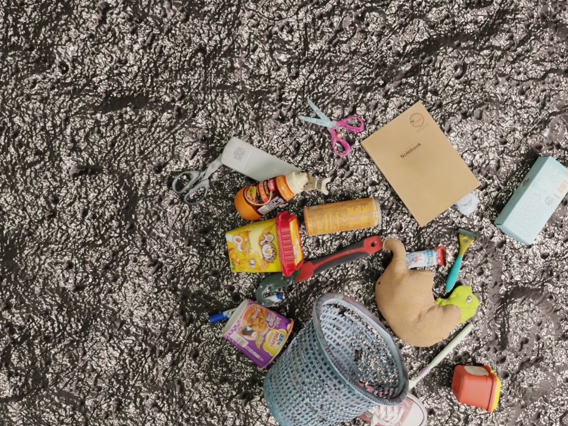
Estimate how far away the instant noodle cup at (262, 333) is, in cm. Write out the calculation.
Opposite edges: (231, 314), (283, 346)
Real size parallel to the image plane ≈ 11.5 cm
Size in the image = sqrt((283 - 231)^2 + (346 - 314)^2) = 61 px
Focal length ≈ 540 px
Distance from the camera = focal length * real size / size in the image = 540 * 11.5 / 61 = 101.8 cm
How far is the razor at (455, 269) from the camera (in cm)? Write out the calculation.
Opposite edges: (463, 229), (449, 291)
Real size parallel to the image plane ≈ 13.0 cm
Size in the image = sqrt((463 - 449)^2 + (291 - 229)^2) = 64 px
Distance from the camera = focal length * real size / size in the image = 540 * 13.0 / 64 = 109.7 cm
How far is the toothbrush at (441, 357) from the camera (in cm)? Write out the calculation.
Opposite edges: (409, 387), (472, 324)
Real size parallel to the image plane ≈ 18.5 cm
Size in the image = sqrt((472 - 409)^2 + (387 - 324)^2) = 89 px
Distance from the camera = focal length * real size / size in the image = 540 * 18.5 / 89 = 112.2 cm
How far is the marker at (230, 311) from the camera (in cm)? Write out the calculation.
Opposite edges: (209, 320), (282, 296)
Real size parallel to the image plane ≈ 15.3 cm
Size in the image = sqrt((282 - 209)^2 + (320 - 296)^2) = 77 px
Distance from the camera = focal length * real size / size in the image = 540 * 15.3 / 77 = 107.3 cm
